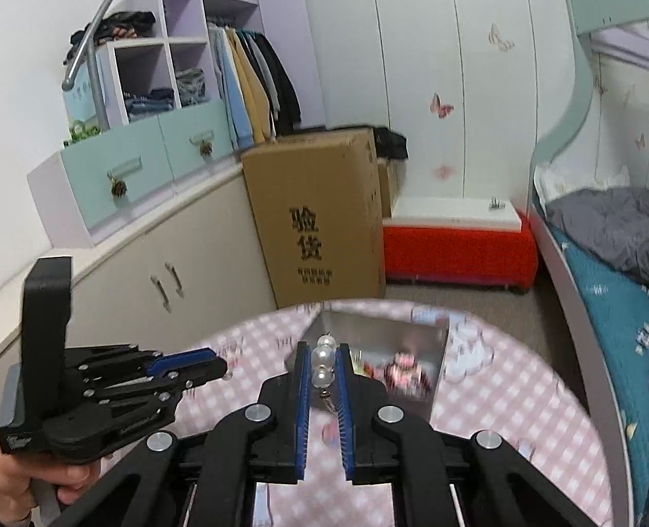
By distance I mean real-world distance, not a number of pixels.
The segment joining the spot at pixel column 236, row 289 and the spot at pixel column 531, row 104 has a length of 164.3 cm.
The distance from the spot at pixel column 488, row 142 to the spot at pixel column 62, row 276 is 172.4 cm.
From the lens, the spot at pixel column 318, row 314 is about 35.0 cm away.
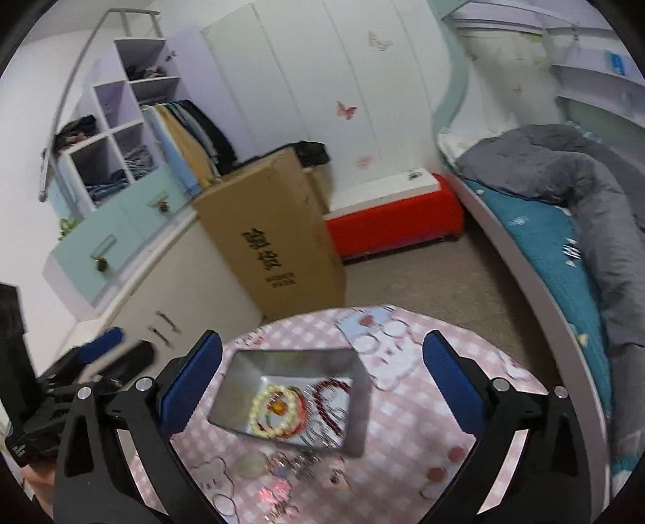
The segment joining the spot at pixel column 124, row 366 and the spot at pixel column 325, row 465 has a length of 19.8 cm.
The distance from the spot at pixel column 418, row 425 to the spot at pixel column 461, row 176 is 128.3 cm.
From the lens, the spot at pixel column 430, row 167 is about 143.5 cm away.
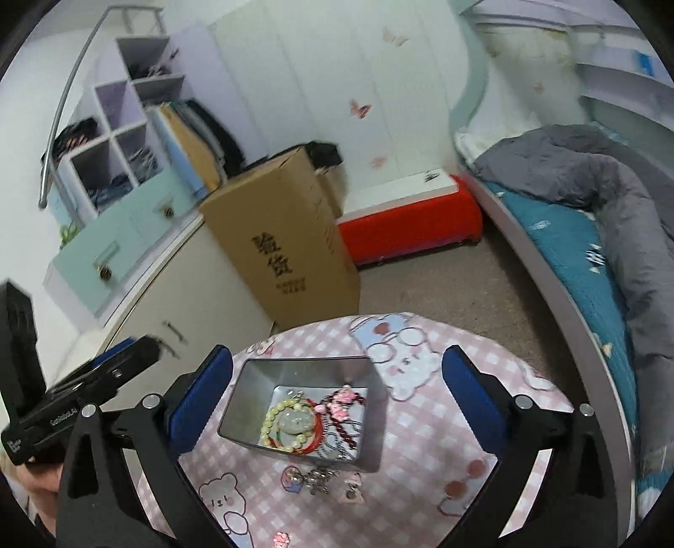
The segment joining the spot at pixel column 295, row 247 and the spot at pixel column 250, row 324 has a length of 45.5 cm.
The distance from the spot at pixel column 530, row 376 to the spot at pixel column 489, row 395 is 19.6 cm.
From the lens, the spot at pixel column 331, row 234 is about 117.7 cm away.
